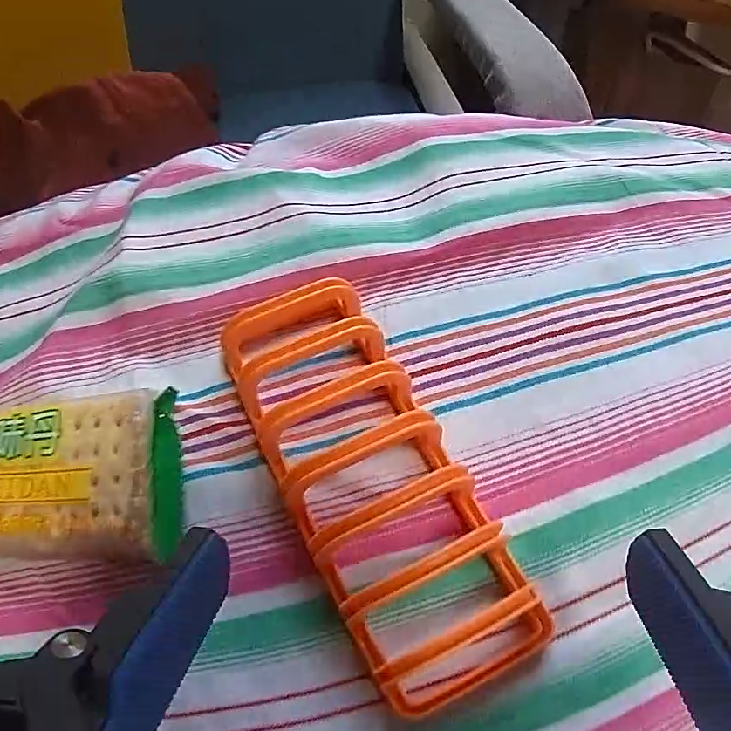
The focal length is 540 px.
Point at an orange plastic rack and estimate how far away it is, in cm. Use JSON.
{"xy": [324, 299], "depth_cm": 17.9}
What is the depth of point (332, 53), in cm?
61.5
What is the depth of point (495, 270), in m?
0.199
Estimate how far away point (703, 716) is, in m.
0.069
